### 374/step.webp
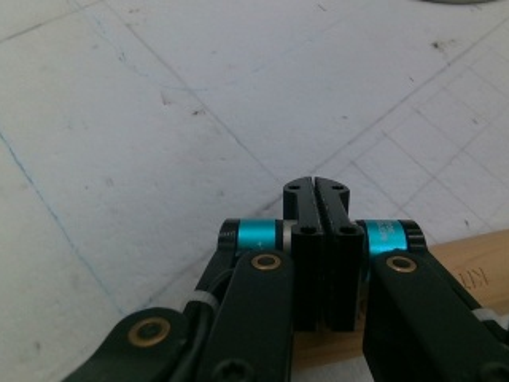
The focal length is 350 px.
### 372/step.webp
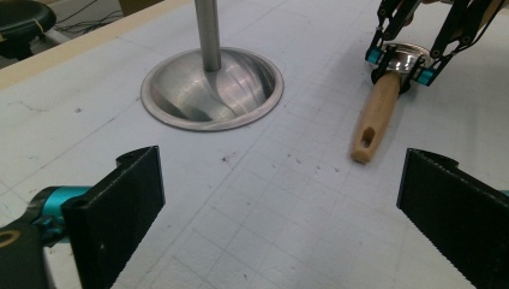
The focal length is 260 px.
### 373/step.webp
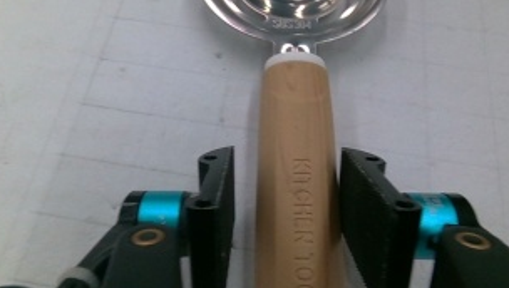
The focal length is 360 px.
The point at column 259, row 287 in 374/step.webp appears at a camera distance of 6.2 centimeters.
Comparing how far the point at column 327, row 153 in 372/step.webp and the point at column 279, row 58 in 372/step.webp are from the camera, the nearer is the point at column 327, row 153 in 372/step.webp.
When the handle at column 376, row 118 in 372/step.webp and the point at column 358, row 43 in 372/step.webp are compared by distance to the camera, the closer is the handle at column 376, row 118 in 372/step.webp.
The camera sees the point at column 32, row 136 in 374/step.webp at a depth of 13.0 centimeters.
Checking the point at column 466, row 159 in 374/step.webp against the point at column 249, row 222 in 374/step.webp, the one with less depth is the point at column 249, row 222 in 374/step.webp.
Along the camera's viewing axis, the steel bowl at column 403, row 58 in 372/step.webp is 27.6 centimeters out.
